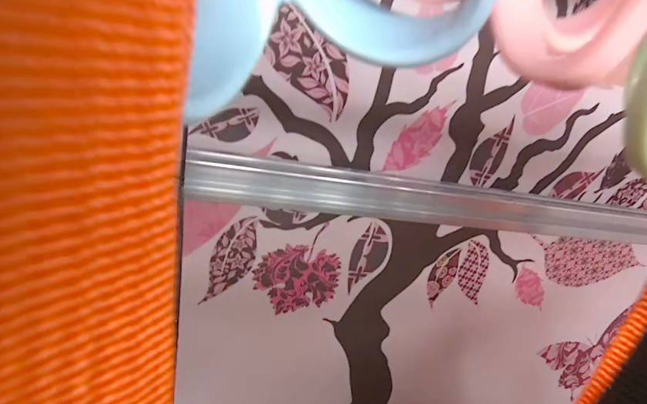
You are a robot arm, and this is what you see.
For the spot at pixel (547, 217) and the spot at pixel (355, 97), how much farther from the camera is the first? I'd say 7.5 cm.
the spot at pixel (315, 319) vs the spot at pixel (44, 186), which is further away The spot at pixel (315, 319) is deeper.
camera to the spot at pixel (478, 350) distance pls Its depth is about 62.6 cm.
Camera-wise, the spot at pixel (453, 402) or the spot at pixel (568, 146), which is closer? Looks like the spot at pixel (568, 146).
